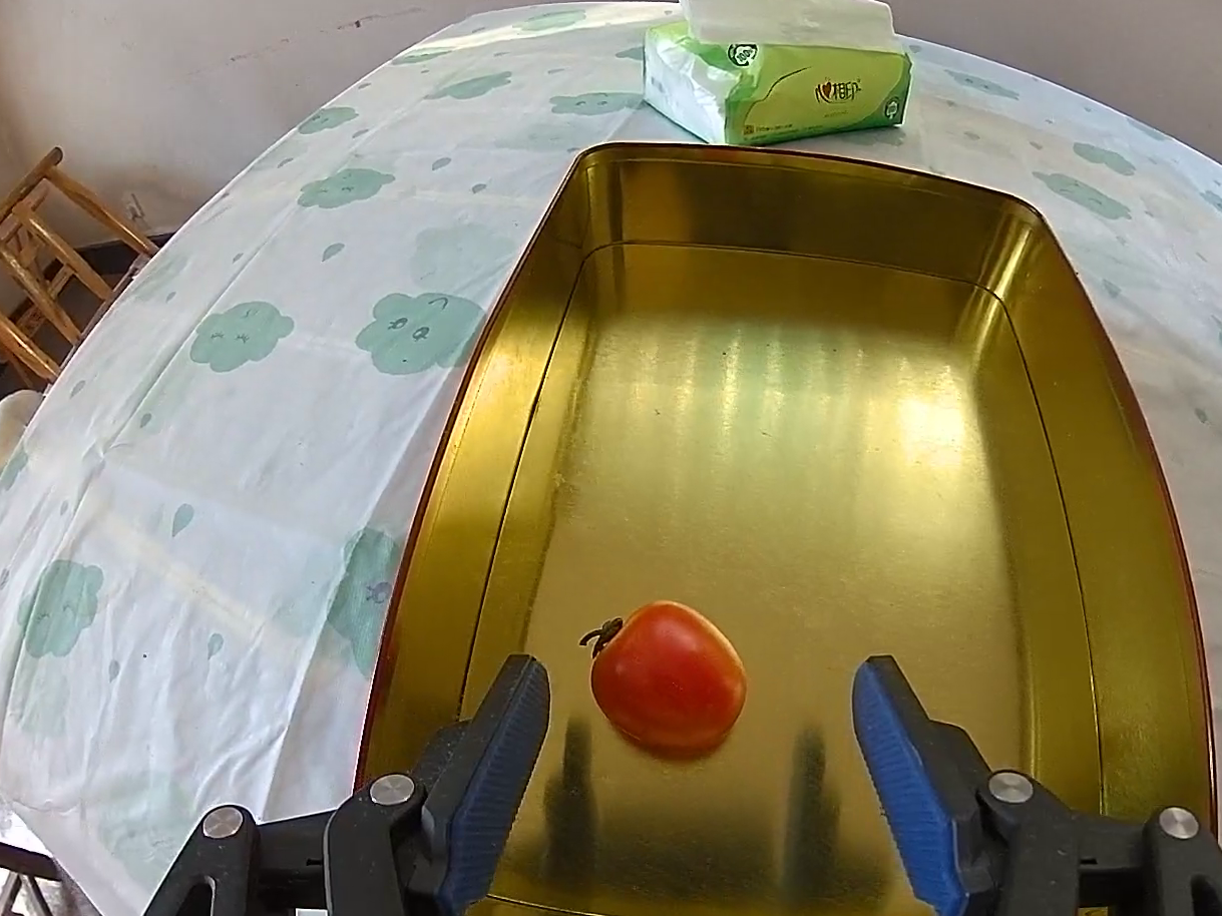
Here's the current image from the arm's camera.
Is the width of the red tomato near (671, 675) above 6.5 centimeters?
No
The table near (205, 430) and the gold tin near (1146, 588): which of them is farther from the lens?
table
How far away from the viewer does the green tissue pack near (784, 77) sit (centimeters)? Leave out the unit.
26.0
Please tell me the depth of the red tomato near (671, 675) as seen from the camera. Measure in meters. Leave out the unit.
0.126
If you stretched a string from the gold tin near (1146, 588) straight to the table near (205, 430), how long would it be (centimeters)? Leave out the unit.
33.0
